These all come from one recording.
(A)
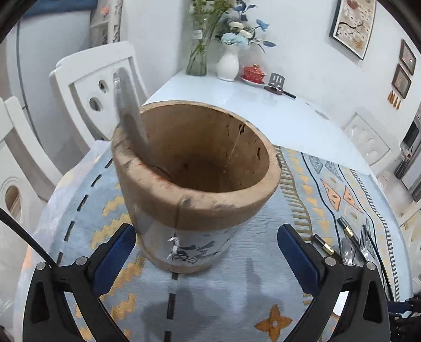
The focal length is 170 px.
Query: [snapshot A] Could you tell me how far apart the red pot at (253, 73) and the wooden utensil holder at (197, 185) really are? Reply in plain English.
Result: It's about 26.9 in.
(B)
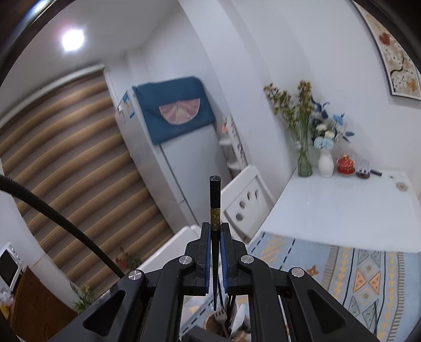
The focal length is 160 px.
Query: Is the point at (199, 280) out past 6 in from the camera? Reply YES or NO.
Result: NO
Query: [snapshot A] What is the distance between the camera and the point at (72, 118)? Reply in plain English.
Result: Roughly 9.3 in.
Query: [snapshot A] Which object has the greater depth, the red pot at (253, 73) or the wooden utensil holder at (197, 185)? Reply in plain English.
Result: The red pot, I'd say.
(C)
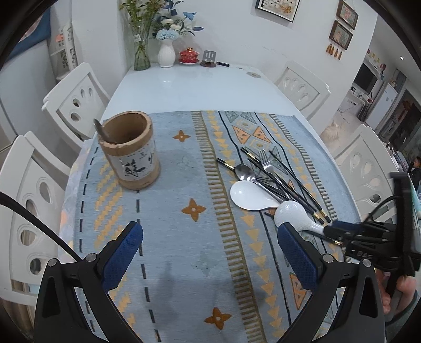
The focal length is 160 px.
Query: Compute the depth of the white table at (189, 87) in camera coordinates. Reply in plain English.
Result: 22.2 in.
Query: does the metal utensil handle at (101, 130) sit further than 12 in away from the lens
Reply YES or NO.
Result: NO
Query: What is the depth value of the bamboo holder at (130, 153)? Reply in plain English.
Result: Somewhere near 8.4 in.
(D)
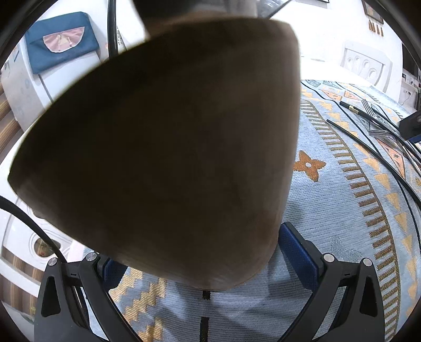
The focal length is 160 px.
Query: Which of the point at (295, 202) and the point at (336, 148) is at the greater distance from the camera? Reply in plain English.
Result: The point at (336, 148), it's more distant.
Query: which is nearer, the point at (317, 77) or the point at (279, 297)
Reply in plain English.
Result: The point at (279, 297), I think.
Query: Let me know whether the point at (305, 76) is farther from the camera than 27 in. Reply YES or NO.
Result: NO
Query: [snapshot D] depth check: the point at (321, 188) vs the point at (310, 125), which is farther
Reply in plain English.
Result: My answer is the point at (310, 125).
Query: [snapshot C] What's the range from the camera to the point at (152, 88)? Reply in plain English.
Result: That's 21.2 in.
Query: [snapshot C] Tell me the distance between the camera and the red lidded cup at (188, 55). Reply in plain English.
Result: Approximately 26.1 in.
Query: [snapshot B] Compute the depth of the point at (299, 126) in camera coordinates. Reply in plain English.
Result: About 28.6 in.
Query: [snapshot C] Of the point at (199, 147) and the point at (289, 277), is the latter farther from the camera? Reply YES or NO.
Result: NO
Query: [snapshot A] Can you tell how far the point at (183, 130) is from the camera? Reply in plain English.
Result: Depth: 4.7 in.
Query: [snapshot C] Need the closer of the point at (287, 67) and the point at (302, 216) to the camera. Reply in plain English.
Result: It looks like the point at (302, 216) is nearer.
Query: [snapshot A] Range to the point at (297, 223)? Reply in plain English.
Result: Maybe 7.7 in.
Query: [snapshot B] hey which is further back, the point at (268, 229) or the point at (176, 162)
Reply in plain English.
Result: The point at (176, 162) sits farther back.
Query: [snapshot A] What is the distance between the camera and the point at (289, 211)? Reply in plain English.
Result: Depth: 8.3 in.
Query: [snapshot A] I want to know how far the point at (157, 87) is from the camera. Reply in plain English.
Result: Approximately 24.5 in.
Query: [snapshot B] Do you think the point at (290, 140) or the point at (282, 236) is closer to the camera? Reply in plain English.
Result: Looks like the point at (282, 236).
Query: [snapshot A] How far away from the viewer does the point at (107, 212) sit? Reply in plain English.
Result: It's roughly 6.3 in from the lens.
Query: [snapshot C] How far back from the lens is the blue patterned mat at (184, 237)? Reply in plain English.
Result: 10.1 in from the camera.
